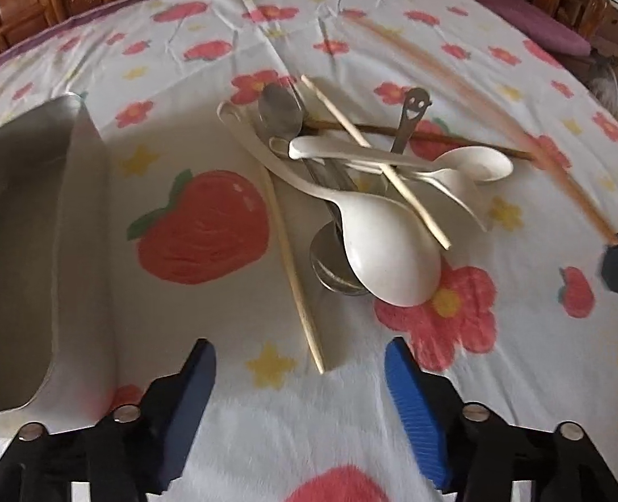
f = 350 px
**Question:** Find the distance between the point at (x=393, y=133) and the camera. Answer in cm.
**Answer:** 23.3 cm

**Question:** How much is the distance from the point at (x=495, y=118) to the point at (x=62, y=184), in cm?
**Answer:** 31.6 cm

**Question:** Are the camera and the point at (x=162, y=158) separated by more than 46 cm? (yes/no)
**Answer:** no

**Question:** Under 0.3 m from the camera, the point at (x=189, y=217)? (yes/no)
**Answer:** yes

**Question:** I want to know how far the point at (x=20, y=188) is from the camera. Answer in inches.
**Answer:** 8.2 in

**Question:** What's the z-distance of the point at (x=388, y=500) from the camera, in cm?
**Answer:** 12.2 cm

